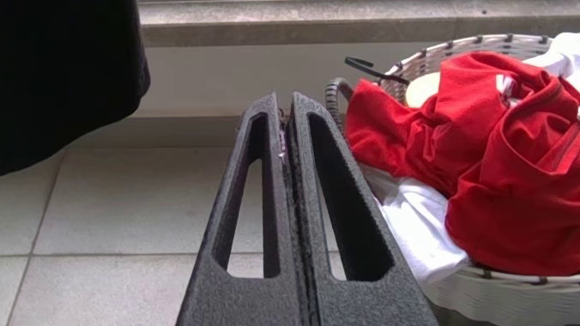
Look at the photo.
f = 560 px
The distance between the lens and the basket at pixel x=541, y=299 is 0.509 meters.
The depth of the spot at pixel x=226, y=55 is 0.906 meters.
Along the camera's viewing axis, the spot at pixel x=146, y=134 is 1.031 meters out.
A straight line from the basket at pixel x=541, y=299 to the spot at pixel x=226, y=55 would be 0.589 meters long.
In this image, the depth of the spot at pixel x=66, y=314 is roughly 0.812 meters.
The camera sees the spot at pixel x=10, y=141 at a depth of 0.323 meters.
